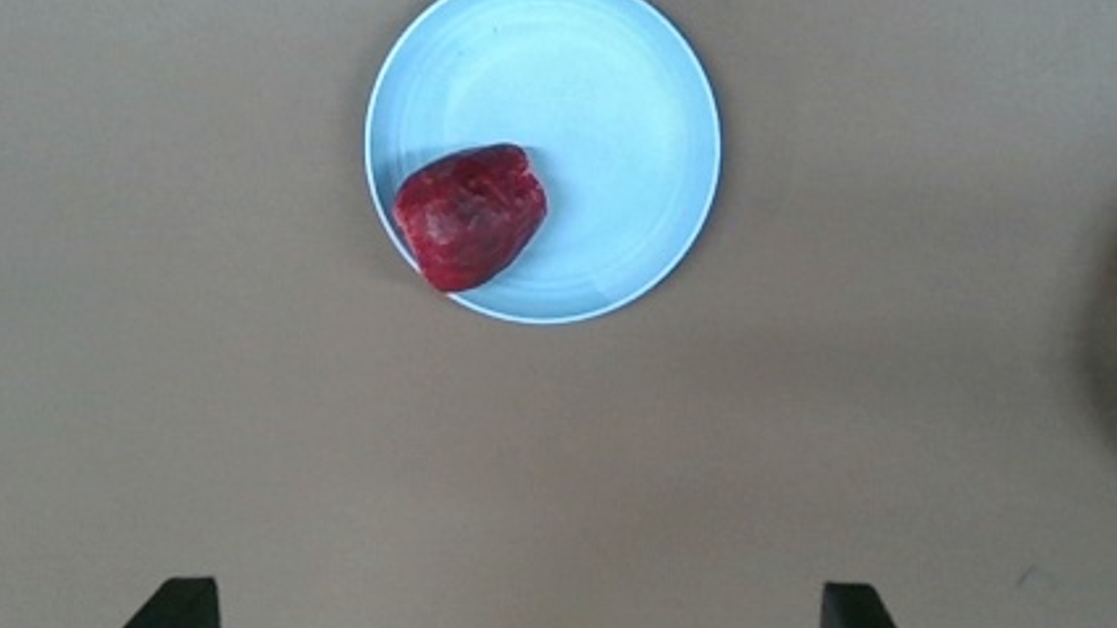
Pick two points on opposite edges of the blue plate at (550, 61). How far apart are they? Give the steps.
Physical size ≈ 20.0 cm
Edge pixels: (366, 145), (718, 145)
Size in the image = 718 - 366 = 352 px
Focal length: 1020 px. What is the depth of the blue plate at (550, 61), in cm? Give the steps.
Depth = focal length * physical size / size in the image = 1020 * 20.0 / 352 = 58.0 cm
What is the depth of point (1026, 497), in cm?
64.2
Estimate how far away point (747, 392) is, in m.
0.628
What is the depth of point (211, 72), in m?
0.589
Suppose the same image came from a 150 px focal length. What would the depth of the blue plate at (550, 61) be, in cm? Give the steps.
Depth = focal length * physical size / size in the image = 150 * 20.0 / 352 = 8.5 cm
